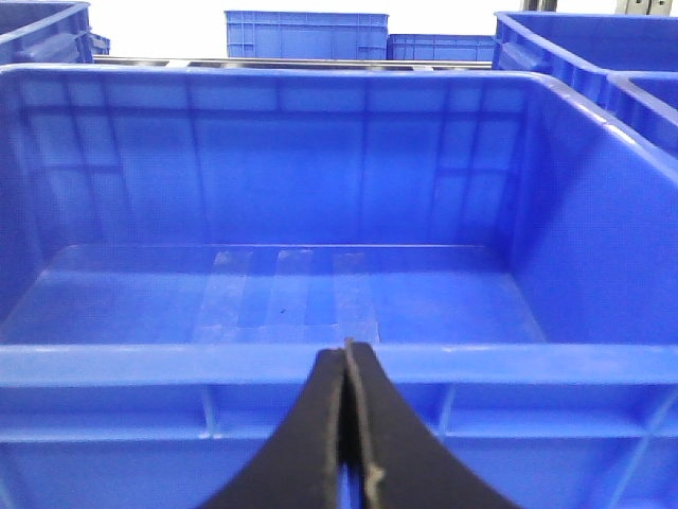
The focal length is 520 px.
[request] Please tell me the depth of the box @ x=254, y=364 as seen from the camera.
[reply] Maybe 13.8 centimetres.
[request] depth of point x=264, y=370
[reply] Close to 13.7 centimetres.
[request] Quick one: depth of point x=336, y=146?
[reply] 40.0 centimetres from the camera.
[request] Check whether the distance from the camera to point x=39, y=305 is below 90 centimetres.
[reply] Yep.
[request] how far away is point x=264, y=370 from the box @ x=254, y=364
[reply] Somewhere around 0.3 centimetres.
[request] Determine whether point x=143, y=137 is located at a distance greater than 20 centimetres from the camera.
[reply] Yep.
